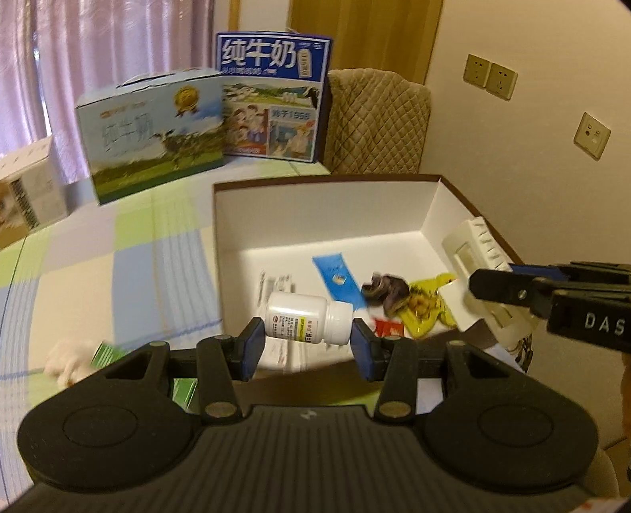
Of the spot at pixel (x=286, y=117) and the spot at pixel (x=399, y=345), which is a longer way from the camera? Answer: the spot at pixel (x=286, y=117)
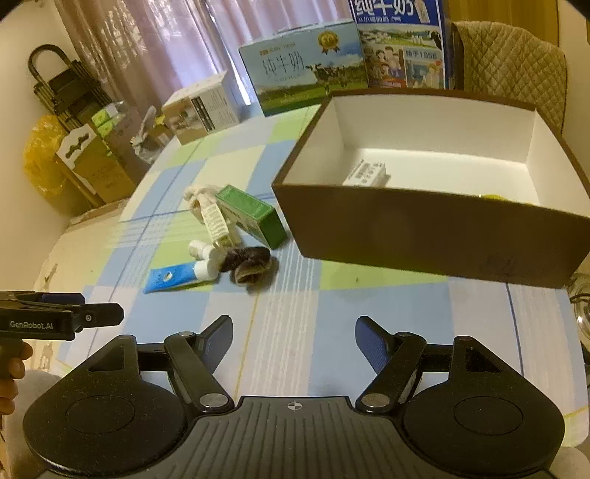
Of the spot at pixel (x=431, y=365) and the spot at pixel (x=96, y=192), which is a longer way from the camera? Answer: the spot at pixel (x=96, y=192)
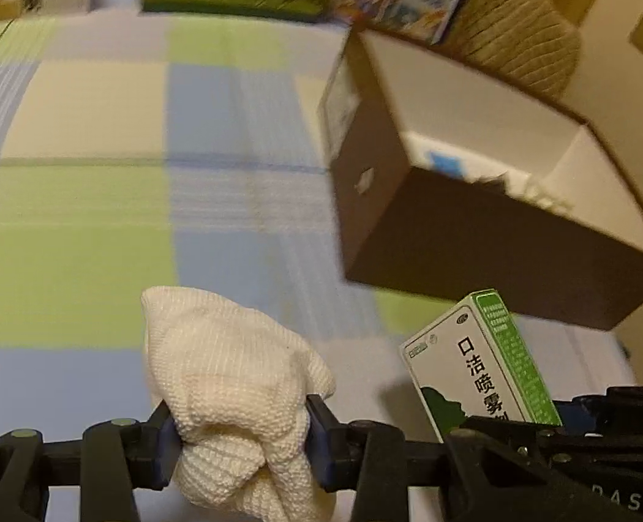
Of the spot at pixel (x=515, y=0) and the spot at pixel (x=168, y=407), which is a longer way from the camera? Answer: the spot at pixel (x=515, y=0)
